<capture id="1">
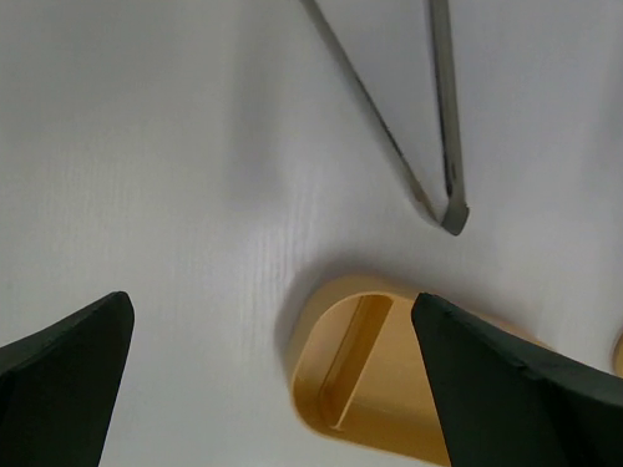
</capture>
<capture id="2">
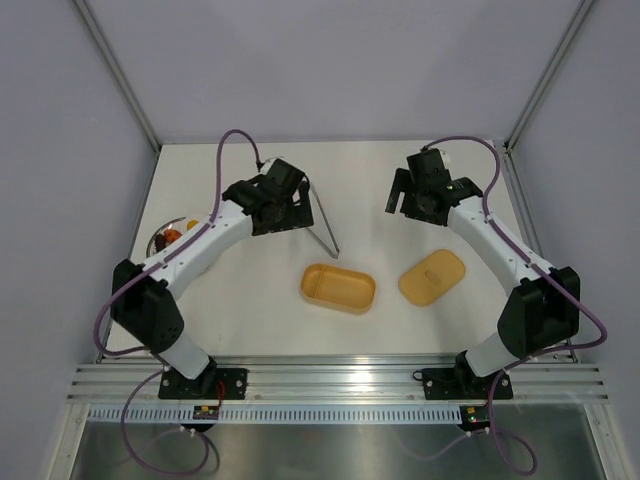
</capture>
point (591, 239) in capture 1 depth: 348 mm
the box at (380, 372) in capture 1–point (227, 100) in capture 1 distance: 209 mm
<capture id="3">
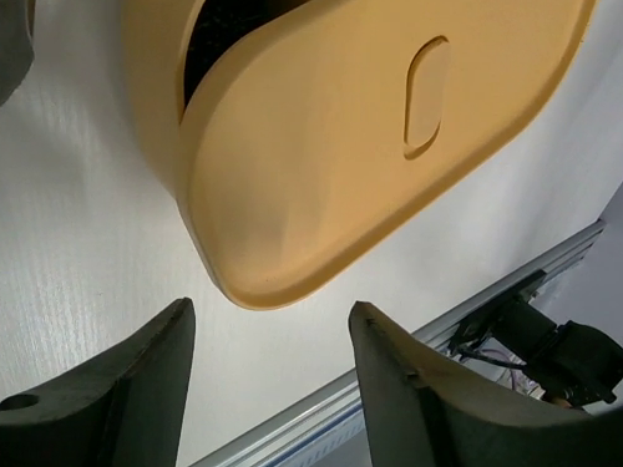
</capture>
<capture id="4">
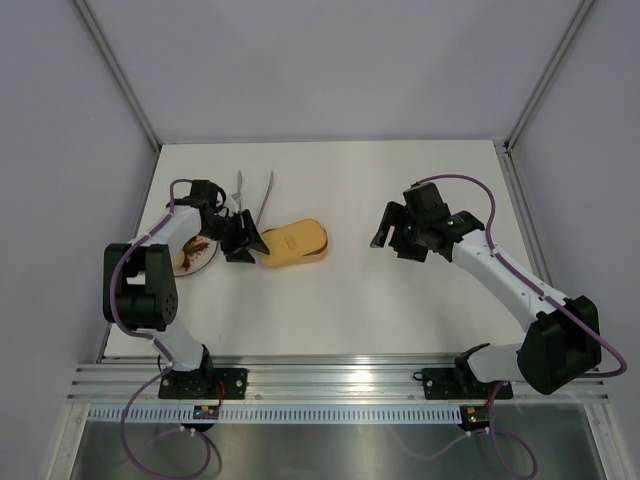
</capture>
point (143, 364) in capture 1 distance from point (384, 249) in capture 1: 175 mm
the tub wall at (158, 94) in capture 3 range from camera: 120 mm
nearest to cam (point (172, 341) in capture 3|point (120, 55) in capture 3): point (172, 341) in capture 3
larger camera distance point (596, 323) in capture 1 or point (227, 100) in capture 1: point (596, 323) in capture 1
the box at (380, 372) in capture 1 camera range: 340 mm
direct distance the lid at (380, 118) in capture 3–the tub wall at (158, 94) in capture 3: 72 mm
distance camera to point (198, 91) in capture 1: 279 mm
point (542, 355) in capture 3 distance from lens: 589 mm
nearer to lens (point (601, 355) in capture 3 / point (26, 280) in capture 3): point (26, 280) in capture 3
